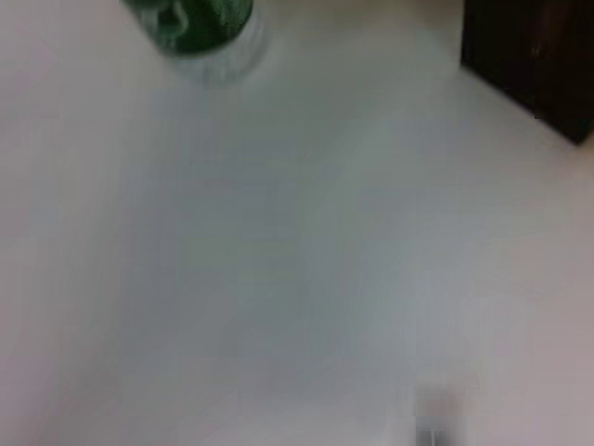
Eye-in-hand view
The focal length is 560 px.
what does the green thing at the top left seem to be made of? glass or clear plastic
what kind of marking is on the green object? a pale, light-coloured marking
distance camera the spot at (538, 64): 23.0 cm.
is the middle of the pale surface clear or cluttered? clear
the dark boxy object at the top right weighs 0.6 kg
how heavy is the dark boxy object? 0.6 kg
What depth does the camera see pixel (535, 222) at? 25.1 cm.
